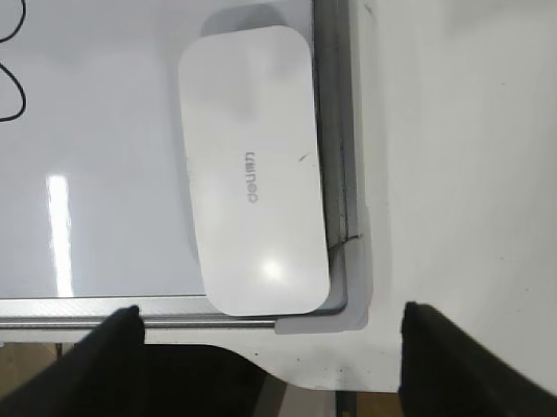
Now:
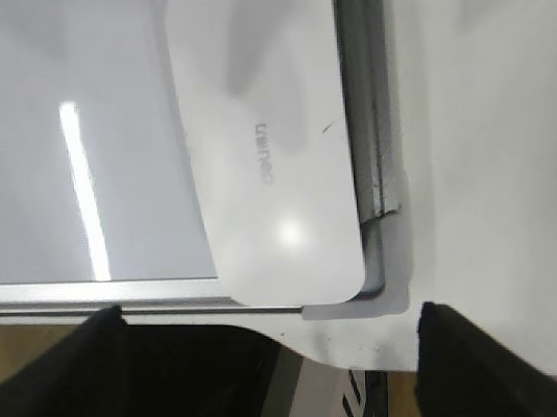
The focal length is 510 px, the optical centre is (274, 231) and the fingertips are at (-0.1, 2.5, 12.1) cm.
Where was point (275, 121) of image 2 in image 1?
[261, 149]
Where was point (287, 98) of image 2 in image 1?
[272, 132]
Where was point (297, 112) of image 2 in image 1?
[280, 143]
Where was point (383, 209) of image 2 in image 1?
[347, 234]
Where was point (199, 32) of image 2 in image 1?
[205, 76]
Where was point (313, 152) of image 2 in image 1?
[291, 178]
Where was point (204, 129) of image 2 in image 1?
[202, 156]
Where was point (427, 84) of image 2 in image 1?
[385, 134]
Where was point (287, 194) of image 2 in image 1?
[268, 211]
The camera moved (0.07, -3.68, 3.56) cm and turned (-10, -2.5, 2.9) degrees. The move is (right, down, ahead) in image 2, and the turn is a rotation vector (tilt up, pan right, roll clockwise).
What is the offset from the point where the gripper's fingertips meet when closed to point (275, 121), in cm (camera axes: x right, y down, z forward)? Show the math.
Same point in image 1: (261, 149)
Lens distortion: small
Without the rotation = (261, 149) rotated by (10, 2.5, -2.9) degrees = (277, 54)
Shift in y = 54 - 121 = -67 px
Pixels from centre = 54 - 231 = -177 px
Depth = (focal length * move down - pixels from centre * move ahead) / shift = (510 * (-3.68) - (-177) * 3.56) / (-67) = (-1876.8 - (-630.12)) / (-67) = -1246.68 / (-67) = 18.6 cm
Right of the camera = (x - centre x) * depth / focal length = (275 - 274) * 18.6 / 510 = 0.0 cm
Down from the camera = (y - centre y) * depth / focal length = (121 - 231) * 18.6 / 510 = -4.0 cm
Offset = (right, down, depth) - fingertips = (0.0, -4.0, 18.6) - (-0.1, 2.5, 12.1) = (0.1, -6.5, 6.5) cm
Between the fingers? no
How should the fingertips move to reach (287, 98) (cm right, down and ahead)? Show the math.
Same point in image 1: (272, 132)
Lens distortion: small
Without the rotation = (272, 132) rotated by (10, 2.5, -2.9) degrees = (287, 35)
Shift in y = 35 - 98 = -63 px
Pixels from centre = 35 - 231 = -196 px
Depth = (focal length * move down - pixels from centre * move ahead) / shift = (510 * (-3.68) - (-196) * 3.56) / (-63) = (-1876.8 - (-697.76)) / (-63) = -1179.04 / (-63) = 18.7 cm
Right of the camera = (x - centre x) * depth / focal length = (287 - 274) * 18.7 / 510 = 0.5 cm
Down from the camera = (y - centre y) * depth / focal length = (98 - 231) * 18.7 / 510 = -4.9 cm
Offset = (right, down, depth) - fingertips = (0.5, -4.9, 18.7) - (-0.1, 2.5, 12.1) = (0.6, -7.4, 6.6) cm
Between the fingers? no
